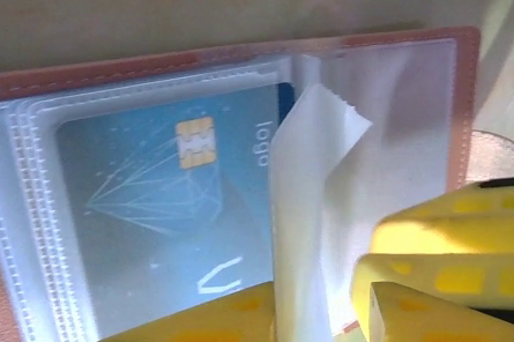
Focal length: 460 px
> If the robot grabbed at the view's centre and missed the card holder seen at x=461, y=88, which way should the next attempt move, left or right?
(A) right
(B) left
A
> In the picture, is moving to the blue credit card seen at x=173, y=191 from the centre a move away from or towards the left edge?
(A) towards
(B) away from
A
